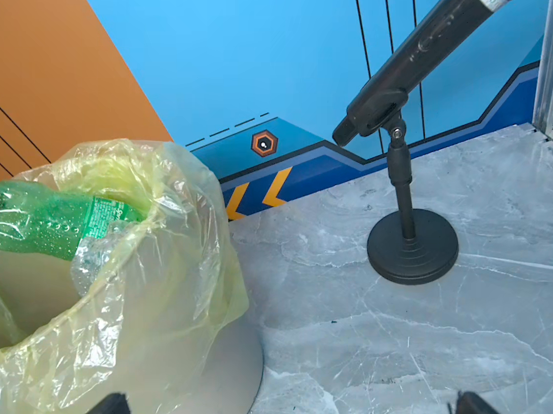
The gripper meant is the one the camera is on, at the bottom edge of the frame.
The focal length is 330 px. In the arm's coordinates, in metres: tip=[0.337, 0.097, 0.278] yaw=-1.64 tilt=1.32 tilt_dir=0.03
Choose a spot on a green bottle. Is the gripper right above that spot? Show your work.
Green bottle: at (38, 219)
Where the gripper would land: below the image
Error right in the image ≈ -0.230 m
Error up in the image ≈ 0.176 m
Image right, in the arm's axes = (cos(yaw), sin(yaw)) = (cos(-1.64), sin(-1.64)) = (-0.069, -0.998)
Image up, in the arm's axes = (-sin(yaw), cos(yaw)) = (0.998, -0.069)
Move = error right × image right + error up × image up = -0.230 × (-0.069, -0.998) + 0.176 × (0.998, -0.069) = (0.192, 0.217) m
Target = tip + move = (0.337, 0.097) + (0.192, 0.217) = (0.529, 0.314) m
Length of the move = √(0.192² + 0.217²) = 0.290 m
Lined up (within 0.02 m)? 0.290 ≥ 0.02, so no
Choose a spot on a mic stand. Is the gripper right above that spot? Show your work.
Mic stand: at (413, 239)
Where the gripper would land: below the image
Error right in the image ≈ 0.085 m
Error up in the image ≈ 0.264 m
Image right, in the arm's axes = (cos(yaw), sin(yaw)) = (cos(-1.64), sin(-1.64)) = (-0.069, -0.998)
Image up, in the arm's axes = (-sin(yaw), cos(yaw)) = (0.998, -0.069)
Move = error right × image right + error up × image up = 0.085 × (-0.069, -0.998) + 0.264 × (0.998, -0.069) = (0.258, -0.103) m
Target = tip + move = (0.337, 0.097) + (0.258, -0.103) = (0.595, -0.006) m
Length of the move = √(0.258² + (-0.103)²) = 0.278 m
Lined up (within 0.02 m)? 0.278 ≥ 0.02, so no
